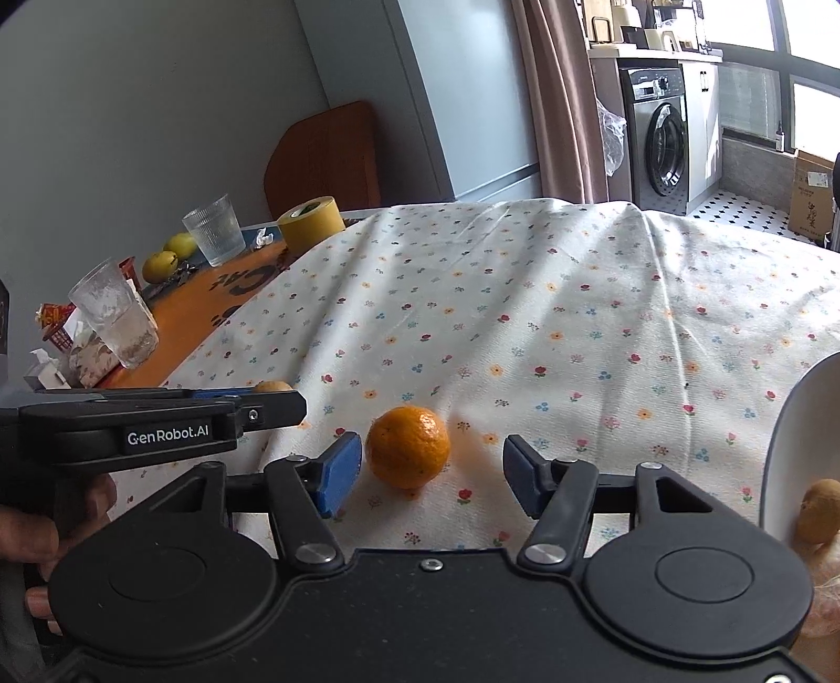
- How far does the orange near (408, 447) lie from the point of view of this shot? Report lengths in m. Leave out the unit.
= 0.166
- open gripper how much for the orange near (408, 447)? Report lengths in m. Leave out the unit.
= 0.040
